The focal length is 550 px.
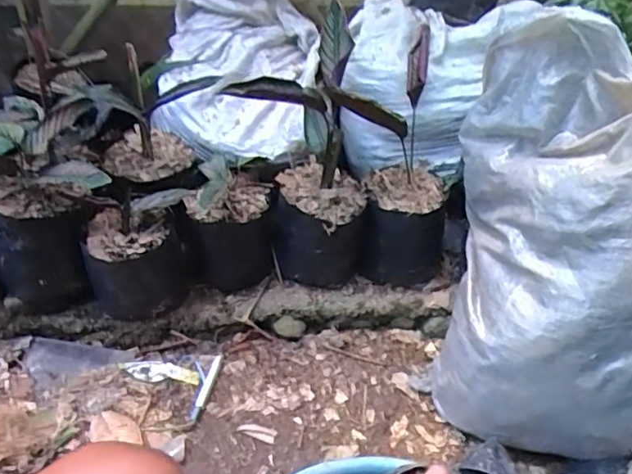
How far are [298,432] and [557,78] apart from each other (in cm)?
64.6

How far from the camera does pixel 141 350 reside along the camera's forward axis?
0.94 metres

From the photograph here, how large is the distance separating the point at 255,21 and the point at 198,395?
2.512 ft

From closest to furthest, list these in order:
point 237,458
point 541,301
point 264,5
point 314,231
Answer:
point 541,301
point 237,458
point 314,231
point 264,5

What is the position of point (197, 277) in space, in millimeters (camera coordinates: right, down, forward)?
(-209, 71, 968)

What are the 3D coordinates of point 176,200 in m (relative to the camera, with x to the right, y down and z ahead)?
(-0.221, -0.058, 0.866)

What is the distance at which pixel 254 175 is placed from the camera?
99.9 centimetres

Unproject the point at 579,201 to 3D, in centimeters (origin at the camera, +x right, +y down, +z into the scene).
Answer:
(33.0, -4.4, 70.1)

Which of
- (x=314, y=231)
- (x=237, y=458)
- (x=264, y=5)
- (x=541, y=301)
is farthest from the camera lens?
(x=264, y=5)

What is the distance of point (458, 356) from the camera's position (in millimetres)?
830

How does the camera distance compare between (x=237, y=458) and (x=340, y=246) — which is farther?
(x=340, y=246)

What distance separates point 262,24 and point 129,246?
60.6 cm

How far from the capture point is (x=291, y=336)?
977mm

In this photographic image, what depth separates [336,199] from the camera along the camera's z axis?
93.7 centimetres

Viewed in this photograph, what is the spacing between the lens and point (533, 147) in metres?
0.80

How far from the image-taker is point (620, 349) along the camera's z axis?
694 millimetres

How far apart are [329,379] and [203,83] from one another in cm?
52.9

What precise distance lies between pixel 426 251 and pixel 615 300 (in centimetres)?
34.7

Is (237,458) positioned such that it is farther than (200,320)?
No

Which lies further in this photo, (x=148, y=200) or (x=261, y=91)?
(x=148, y=200)

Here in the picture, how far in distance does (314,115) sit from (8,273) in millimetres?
547

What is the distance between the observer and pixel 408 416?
0.90m

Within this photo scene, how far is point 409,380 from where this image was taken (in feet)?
3.09
